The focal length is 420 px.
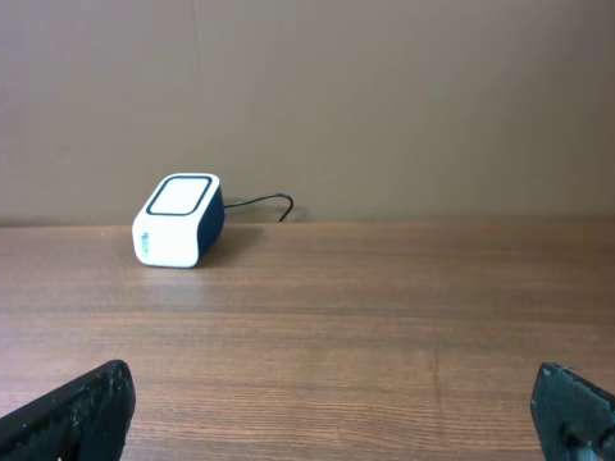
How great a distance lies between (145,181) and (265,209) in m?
0.19

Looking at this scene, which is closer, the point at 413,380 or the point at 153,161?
the point at 413,380

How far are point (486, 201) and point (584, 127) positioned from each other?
16.6 centimetres

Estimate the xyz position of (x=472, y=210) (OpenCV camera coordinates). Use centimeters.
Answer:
(25.4, -3.1, 62.5)

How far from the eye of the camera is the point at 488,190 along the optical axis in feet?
1.99

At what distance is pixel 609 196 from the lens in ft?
1.93

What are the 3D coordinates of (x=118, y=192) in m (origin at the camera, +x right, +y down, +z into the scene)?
(-0.301, -0.061, 0.683)

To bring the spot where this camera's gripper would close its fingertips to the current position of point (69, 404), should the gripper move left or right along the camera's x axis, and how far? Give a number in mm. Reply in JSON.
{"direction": "left", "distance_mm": 48}

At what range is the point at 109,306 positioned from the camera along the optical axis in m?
0.48

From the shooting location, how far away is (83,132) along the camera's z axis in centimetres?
64.7

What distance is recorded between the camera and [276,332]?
41.3 cm

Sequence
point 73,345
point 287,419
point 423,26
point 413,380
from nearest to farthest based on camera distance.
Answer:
1. point 287,419
2. point 413,380
3. point 73,345
4. point 423,26

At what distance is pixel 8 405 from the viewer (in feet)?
1.17

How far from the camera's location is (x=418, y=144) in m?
0.59

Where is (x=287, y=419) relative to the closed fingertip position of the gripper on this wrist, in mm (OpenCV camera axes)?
(-20, 109, 223)

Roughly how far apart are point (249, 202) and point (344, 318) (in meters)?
0.30

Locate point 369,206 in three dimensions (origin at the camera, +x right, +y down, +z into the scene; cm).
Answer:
(9.7, -3.7, 64.2)

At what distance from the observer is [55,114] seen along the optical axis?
64.1cm

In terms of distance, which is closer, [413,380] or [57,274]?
[413,380]

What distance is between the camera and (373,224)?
62.3 centimetres

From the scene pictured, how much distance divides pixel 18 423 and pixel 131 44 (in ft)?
2.05

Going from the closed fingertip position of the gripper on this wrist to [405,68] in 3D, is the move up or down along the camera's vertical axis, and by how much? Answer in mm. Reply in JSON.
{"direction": "up", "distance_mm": 254}

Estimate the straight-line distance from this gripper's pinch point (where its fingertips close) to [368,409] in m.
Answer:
0.25

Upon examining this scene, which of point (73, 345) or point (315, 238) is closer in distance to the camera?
point (73, 345)

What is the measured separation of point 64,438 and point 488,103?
0.60 meters

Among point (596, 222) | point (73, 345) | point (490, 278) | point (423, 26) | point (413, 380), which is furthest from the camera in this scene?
point (596, 222)

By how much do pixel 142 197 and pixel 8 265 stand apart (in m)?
0.20
